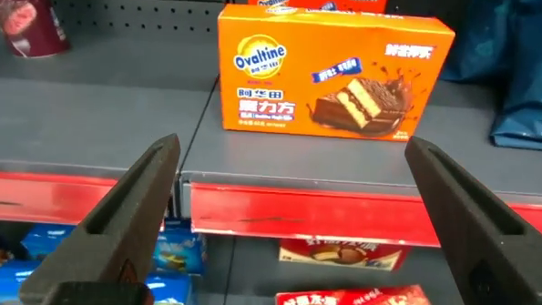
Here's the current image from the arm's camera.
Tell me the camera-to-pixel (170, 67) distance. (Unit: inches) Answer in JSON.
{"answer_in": 14.9}

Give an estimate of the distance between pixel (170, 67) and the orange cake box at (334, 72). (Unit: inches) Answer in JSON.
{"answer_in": 9.0}

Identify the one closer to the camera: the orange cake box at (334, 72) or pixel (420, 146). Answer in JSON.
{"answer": "pixel (420, 146)"}

